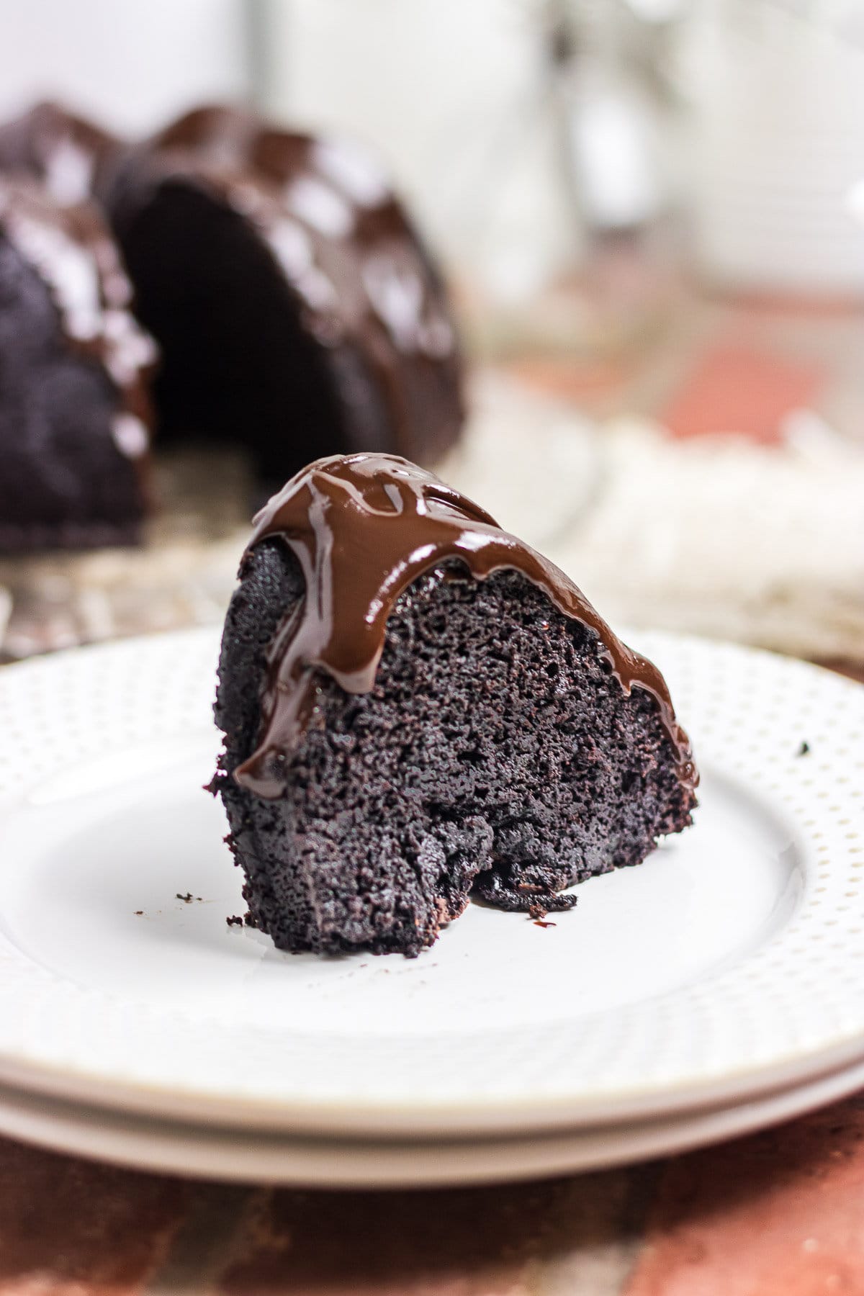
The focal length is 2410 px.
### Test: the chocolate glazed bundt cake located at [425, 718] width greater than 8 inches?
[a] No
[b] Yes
[a]

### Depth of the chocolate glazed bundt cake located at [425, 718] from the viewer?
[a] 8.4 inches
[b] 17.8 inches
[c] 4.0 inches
[b]

